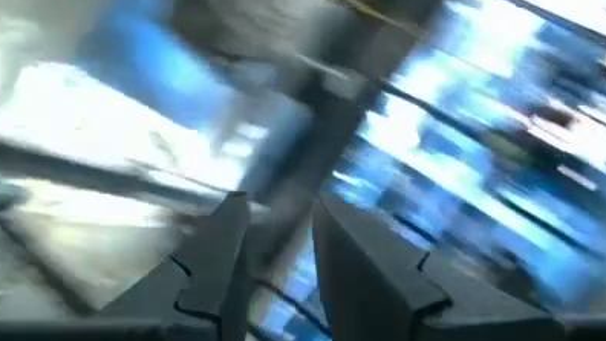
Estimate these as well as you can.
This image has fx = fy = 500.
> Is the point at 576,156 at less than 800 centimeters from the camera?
Yes.
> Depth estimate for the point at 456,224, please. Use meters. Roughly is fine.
Roughly 3.53 meters.
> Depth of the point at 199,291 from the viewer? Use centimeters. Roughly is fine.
Roughly 6 centimeters.
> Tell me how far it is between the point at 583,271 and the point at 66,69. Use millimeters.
Roughly 3152 millimeters.
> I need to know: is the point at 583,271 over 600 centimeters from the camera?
No.
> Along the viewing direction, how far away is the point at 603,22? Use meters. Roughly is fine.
Roughly 3.63 meters.
